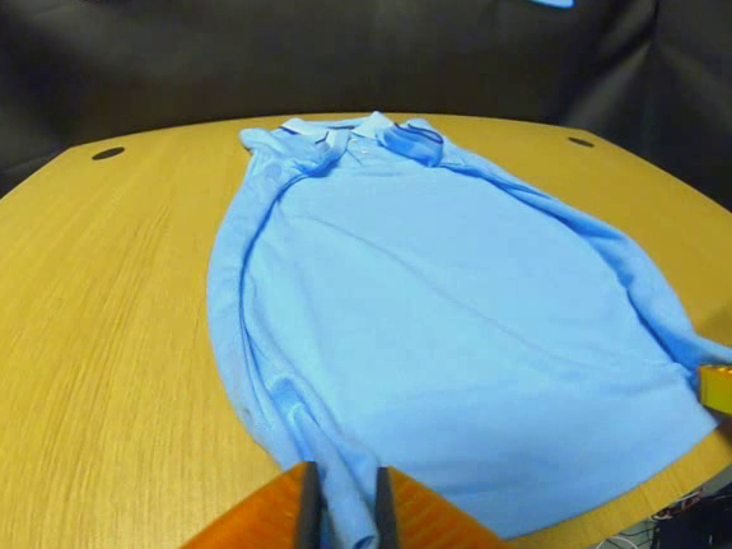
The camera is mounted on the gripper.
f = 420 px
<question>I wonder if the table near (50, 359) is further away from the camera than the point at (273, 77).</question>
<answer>No.</answer>
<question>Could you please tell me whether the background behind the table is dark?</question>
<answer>Yes, the background behind the table is dark.</answer>
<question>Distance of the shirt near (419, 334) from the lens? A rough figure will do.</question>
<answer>Approx. 21 cm.</answer>
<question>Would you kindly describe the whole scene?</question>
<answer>A light blue collared shirt is spread on a wooden table, with its sides partly folded in. Orange gripper fingers reach in at the bottom edge and hold part of the fabric, and another orange-yellow piece shows at the right edge. Dark material hangs behind the table, and some cables are visible in the lower right corner.</answer>
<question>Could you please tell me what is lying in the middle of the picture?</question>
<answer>It is a light blue collared shirt with its sides partly folded inward.</answer>
